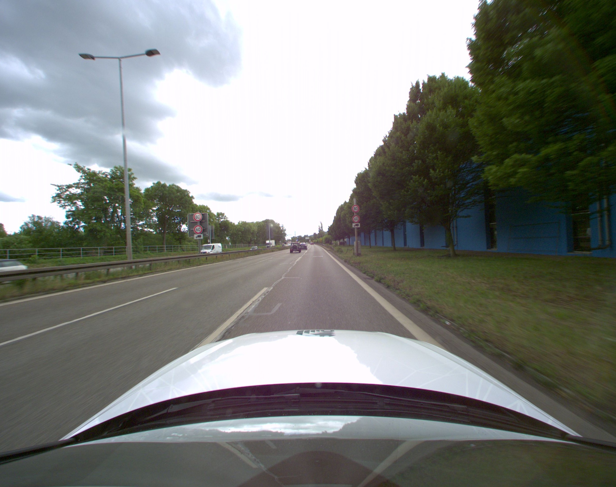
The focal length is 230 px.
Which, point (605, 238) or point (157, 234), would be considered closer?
point (605, 238)

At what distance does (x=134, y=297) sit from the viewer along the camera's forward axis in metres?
6.86

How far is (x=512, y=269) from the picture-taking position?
9.24m

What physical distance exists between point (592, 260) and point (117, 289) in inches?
803

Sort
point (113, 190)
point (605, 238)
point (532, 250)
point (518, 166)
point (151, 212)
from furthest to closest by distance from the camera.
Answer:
point (151, 212)
point (113, 190)
point (532, 250)
point (605, 238)
point (518, 166)

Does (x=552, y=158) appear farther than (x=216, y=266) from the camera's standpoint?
No

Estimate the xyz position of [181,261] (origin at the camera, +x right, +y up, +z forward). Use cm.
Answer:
(-865, -119, 1602)

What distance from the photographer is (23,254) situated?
24.9m

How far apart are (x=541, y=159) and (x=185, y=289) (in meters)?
10.8

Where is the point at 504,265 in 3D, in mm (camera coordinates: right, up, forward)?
(8613, -971, 9990)

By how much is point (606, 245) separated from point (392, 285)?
13.0 m

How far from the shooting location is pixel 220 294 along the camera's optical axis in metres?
7.17

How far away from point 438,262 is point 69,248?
4385cm

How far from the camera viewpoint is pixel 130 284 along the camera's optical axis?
30.6 ft

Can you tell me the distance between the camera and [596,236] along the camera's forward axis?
12210 mm

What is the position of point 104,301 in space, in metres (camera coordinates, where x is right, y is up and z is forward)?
(-5.55, -1.57, 6.44)

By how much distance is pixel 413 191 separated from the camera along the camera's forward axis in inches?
565

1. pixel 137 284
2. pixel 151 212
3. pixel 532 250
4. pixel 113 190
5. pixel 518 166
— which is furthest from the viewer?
pixel 151 212

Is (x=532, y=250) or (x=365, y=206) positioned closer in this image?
(x=532, y=250)

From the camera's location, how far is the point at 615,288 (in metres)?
5.33

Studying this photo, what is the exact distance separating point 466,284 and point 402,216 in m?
11.6

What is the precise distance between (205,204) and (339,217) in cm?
3676

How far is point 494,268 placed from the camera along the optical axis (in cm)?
958
